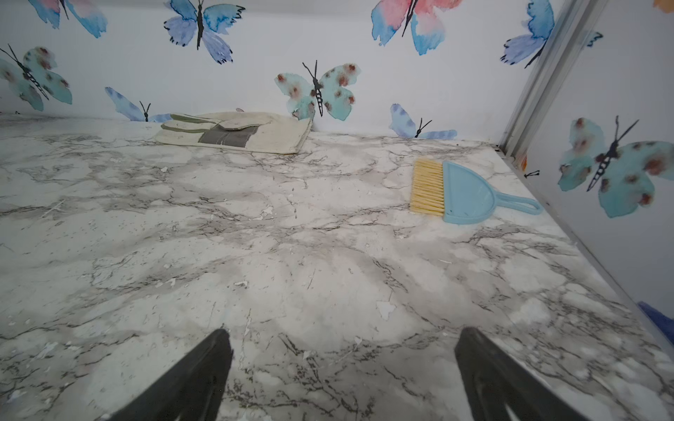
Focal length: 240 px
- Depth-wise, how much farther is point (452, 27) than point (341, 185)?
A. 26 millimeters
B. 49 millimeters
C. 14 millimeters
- B. 49 millimeters
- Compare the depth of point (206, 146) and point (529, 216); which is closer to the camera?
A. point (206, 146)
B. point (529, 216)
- B. point (529, 216)
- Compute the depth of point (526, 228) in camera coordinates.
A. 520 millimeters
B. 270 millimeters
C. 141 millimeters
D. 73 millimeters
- B. 270 millimeters
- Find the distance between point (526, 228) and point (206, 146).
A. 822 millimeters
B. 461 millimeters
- B. 461 millimeters
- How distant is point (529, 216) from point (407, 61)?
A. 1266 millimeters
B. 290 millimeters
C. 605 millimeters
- B. 290 millimeters
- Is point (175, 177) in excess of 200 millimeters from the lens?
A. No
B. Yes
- B. Yes
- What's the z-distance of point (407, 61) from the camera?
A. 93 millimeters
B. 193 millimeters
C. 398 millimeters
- C. 398 millimeters
